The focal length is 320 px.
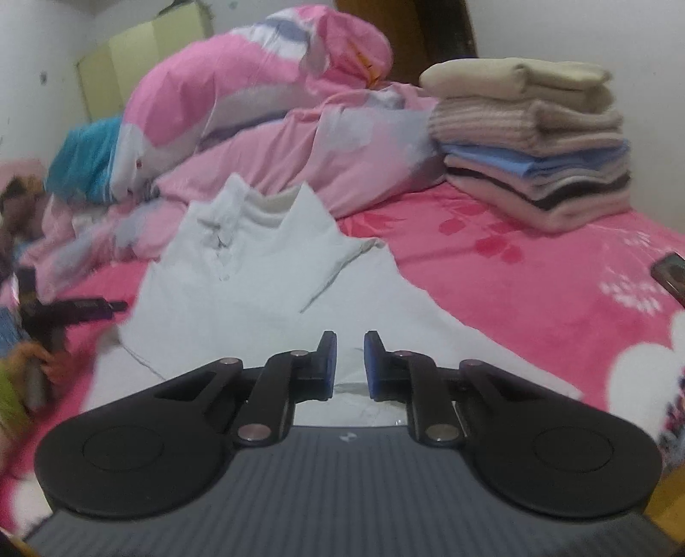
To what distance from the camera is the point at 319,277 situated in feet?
1.11

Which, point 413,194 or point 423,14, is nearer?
point 413,194

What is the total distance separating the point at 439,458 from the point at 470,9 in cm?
214.4

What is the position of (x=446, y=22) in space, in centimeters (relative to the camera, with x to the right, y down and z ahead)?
(61.0, -154.2, 149.5)

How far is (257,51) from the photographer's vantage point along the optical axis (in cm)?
56.9

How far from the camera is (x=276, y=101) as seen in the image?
59.8 cm

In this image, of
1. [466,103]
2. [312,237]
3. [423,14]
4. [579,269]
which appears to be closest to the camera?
[579,269]

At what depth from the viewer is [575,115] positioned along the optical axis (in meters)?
0.27

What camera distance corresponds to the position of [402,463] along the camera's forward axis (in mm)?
50

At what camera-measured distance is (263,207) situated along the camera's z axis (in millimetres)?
516

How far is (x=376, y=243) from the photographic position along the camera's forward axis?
375 mm

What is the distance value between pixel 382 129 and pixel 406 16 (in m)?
1.78

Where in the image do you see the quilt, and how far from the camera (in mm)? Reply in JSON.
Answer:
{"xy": [299, 142], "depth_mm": 540}

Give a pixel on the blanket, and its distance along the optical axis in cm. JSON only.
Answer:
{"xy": [534, 291], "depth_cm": 25.1}

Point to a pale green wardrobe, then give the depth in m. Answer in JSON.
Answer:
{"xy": [141, 64], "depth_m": 1.485}

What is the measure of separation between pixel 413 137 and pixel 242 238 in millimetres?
341

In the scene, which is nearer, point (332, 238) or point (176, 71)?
point (332, 238)

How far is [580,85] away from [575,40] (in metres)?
1.04

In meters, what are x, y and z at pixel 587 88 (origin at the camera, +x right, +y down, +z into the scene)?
(0.301, -0.228, 0.270)

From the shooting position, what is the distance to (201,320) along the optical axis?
31.4 centimetres
